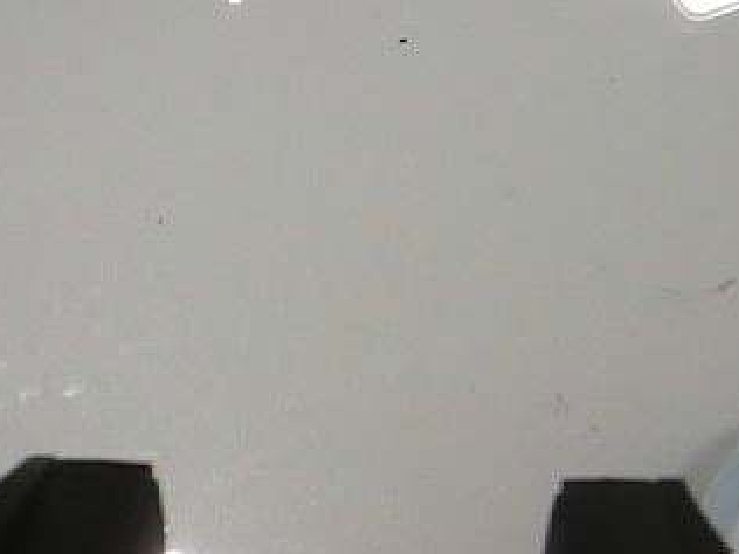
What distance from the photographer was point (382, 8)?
2.064 ft

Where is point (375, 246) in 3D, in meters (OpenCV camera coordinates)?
(0.003, -0.014, 0.527)

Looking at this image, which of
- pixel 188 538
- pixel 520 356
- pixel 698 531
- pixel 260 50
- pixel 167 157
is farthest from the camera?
pixel 260 50

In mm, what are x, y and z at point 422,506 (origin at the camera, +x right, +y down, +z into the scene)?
(20, 89, 445)

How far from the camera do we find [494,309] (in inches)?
19.59

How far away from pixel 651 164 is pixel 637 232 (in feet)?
0.139

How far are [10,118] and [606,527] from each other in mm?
556

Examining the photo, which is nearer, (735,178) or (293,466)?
(293,466)

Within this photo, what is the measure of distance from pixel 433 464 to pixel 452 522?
1.03 inches

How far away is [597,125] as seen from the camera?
559 millimetres

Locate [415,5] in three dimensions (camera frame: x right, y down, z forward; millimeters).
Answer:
(25, -148, 628)

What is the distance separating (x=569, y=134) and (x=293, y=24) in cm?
17.1

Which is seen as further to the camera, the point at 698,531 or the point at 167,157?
the point at 167,157

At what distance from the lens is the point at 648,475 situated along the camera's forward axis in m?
0.438

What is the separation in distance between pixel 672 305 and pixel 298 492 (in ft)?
0.581

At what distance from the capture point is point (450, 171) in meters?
0.550

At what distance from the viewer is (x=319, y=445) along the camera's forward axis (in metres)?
0.466

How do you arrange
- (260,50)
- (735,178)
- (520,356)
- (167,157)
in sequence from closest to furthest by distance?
(520,356) < (735,178) < (167,157) < (260,50)

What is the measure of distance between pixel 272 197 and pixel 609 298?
167 millimetres

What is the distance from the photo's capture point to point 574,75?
0.581 m

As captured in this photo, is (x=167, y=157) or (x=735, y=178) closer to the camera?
(x=735, y=178)

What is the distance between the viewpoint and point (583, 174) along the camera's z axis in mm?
540

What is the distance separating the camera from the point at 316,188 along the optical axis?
1.815 ft
